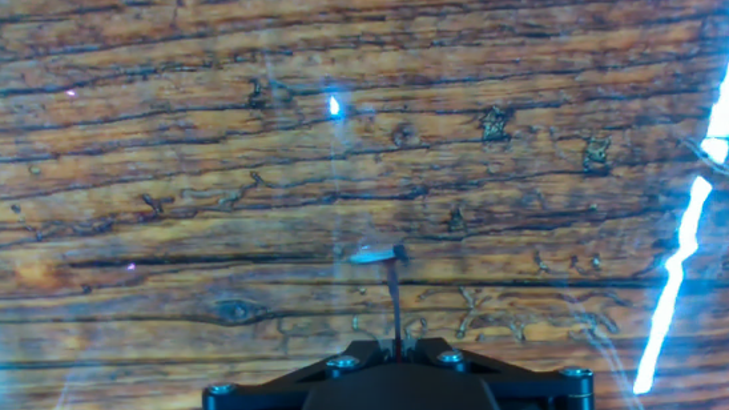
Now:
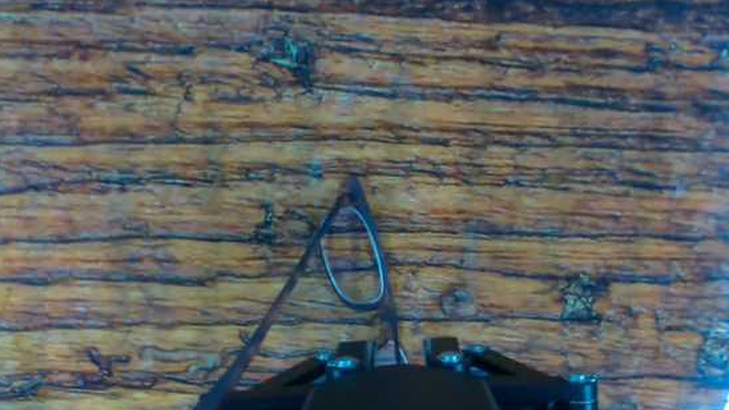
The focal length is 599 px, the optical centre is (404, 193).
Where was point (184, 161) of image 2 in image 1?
[186, 53]
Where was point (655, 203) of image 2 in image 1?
[545, 47]
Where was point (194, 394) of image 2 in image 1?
[225, 218]
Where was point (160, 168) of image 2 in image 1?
[169, 60]
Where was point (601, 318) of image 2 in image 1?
[511, 136]
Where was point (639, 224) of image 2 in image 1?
[534, 65]
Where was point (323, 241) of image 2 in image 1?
[301, 102]
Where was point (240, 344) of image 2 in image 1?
[252, 181]
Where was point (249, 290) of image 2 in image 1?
[252, 143]
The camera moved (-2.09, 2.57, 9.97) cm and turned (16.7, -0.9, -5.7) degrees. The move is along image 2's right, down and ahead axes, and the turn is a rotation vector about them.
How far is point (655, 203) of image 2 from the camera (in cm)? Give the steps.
Same point in image 1: (545, 47)
Lens distortion: small
Without the rotation = (545, 47) rotated by (-16.7, 0.9, 5.7) degrees = (556, 239)
Disparity in x = 556 − 655 = -99 px
Pixels from centre = 556 − 404 = 152 px
Depth = (focal length × move right − pixels from centre × move ahead) / disparity = (599 × (-2.09) − 152 × 9.97) / (-99) = (-1251.91 − 1515.44) / (-99) = -2767.35 / (-99) = 28.0 cm
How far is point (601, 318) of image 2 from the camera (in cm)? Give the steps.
Same point in image 1: (511, 136)
Lens distortion: small
Without the rotation = (511, 136) rotated by (-16.7, 0.9, 5.7) degrees = (519, 324)
Disparity in x = 519 − 601 = -82 px
Pixels from centre = 519 − 404 = 115 px
Depth = (focal length × move right − pixels from centre × move ahead) / disparity = (599 × (-2.09) − 115 × 9.97) / (-82) = (-1251.91 − 1146.55) / (-82) = -2398.46 / (-82) = 29.2 cm
